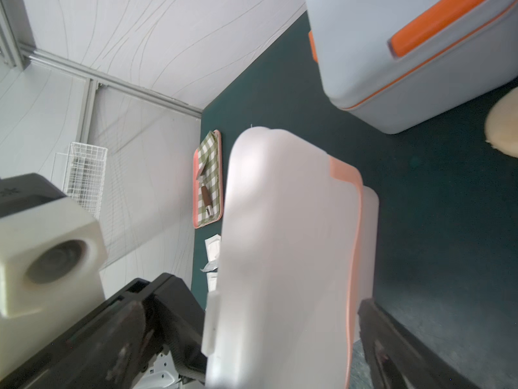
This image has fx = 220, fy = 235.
lateral correction for the white lid at pixel <355, 27>	right
sensor-to-white lid at pixel <355, 27> distance	22.7 cm
wrist-cam vertical offset from the tool axis to the white lid at pixel <355, 27>	12.9 cm up
